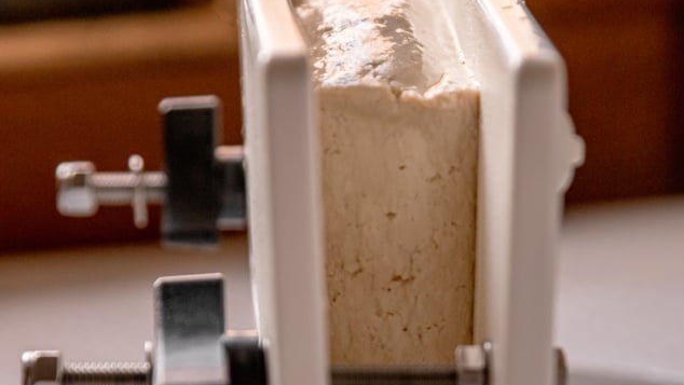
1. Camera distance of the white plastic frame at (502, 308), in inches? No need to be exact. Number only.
16
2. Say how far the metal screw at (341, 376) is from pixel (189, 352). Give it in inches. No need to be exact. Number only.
1
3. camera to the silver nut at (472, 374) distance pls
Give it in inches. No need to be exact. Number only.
16
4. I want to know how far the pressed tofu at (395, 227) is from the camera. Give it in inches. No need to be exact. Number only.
18
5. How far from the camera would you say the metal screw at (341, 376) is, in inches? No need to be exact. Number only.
17
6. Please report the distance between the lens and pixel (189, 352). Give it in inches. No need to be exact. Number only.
17
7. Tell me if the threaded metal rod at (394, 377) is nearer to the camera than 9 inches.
nope
